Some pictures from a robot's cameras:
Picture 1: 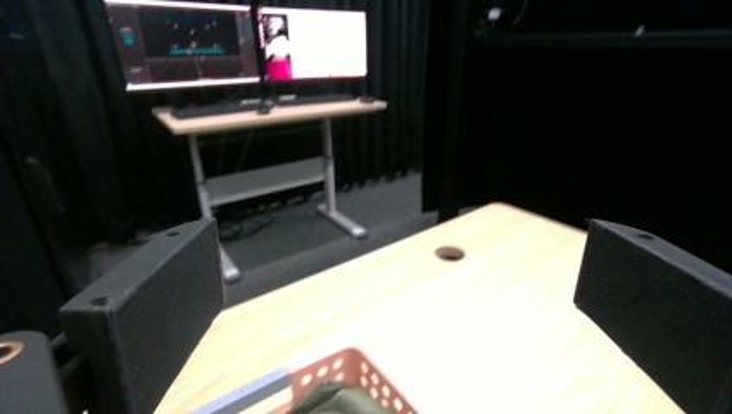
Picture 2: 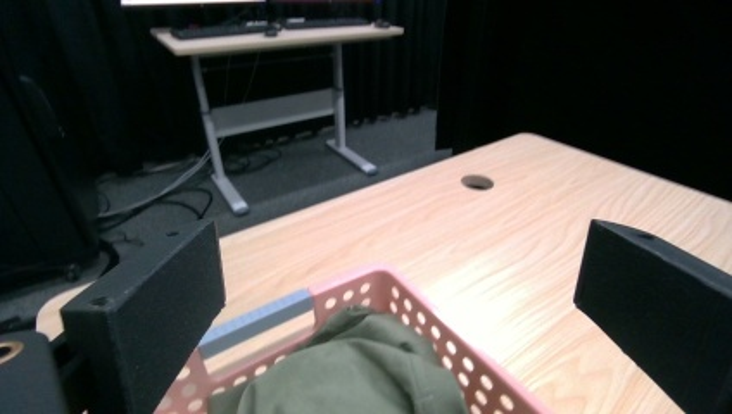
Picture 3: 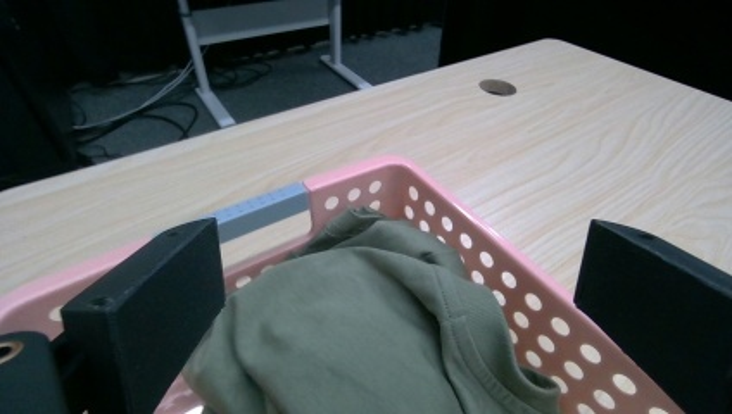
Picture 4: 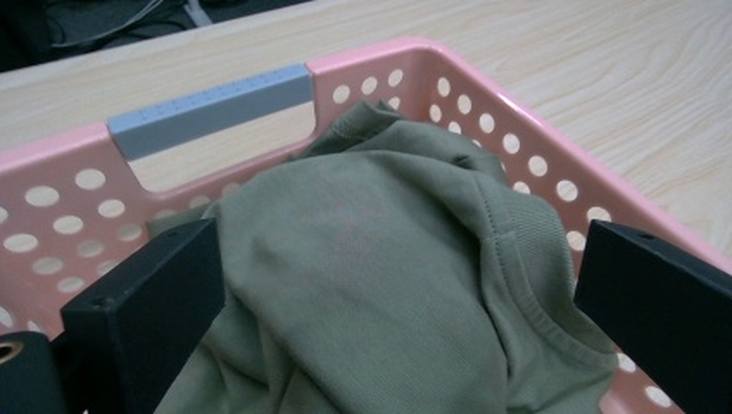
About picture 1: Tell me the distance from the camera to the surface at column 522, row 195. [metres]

1.74 meters.

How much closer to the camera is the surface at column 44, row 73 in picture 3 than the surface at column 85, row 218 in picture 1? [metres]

0.61 meters.

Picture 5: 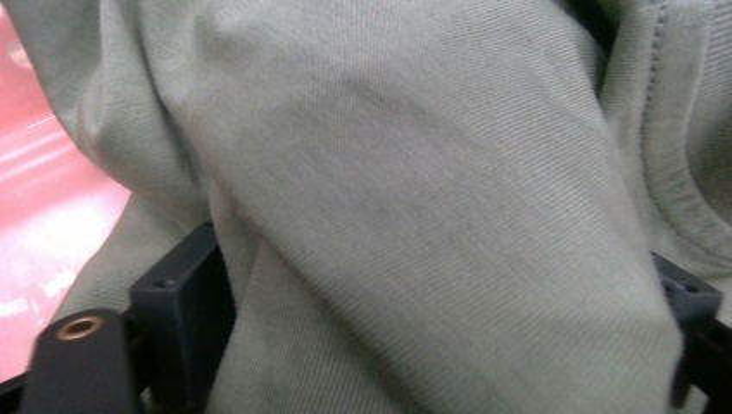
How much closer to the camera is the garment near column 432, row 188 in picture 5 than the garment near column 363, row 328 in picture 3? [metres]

0.12 meters.

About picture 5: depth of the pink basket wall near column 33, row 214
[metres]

0.12 meters.

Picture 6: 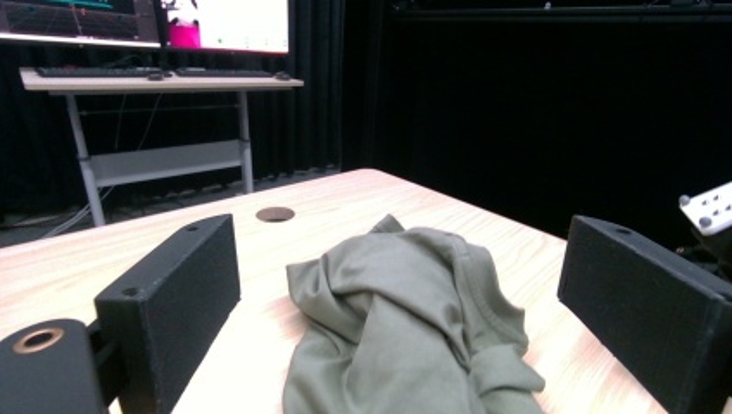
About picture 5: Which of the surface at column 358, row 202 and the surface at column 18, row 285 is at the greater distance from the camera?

The surface at column 18, row 285.

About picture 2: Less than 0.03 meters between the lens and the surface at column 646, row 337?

No.

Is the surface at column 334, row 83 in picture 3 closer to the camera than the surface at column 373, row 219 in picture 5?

No.

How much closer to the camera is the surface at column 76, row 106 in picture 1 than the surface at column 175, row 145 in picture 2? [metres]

0.37 meters.

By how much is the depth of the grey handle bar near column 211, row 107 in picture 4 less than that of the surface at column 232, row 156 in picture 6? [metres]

1.98 meters.

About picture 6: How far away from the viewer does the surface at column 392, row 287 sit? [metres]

0.24 meters.

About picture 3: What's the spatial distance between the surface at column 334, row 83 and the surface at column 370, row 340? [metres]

2.02 meters.

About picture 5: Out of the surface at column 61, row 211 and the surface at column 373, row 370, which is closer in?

The surface at column 373, row 370.

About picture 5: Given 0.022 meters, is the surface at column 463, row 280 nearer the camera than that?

No.

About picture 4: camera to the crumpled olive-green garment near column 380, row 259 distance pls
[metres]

0.13 meters.

